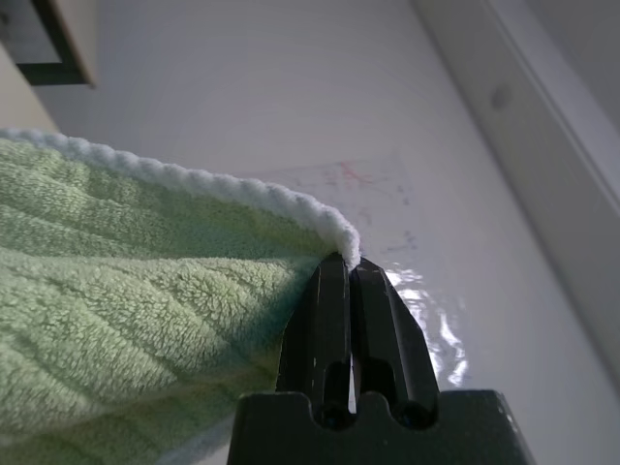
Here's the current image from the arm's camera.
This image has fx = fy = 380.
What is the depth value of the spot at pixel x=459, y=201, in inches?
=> About 64.4 inches.
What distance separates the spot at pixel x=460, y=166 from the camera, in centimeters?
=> About 172.0 centimeters.
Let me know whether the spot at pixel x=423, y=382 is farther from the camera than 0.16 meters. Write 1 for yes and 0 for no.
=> 0
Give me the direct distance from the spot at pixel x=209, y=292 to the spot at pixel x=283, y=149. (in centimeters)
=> About 151.8 centimeters.
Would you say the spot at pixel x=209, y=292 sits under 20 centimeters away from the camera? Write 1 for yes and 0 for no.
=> 1
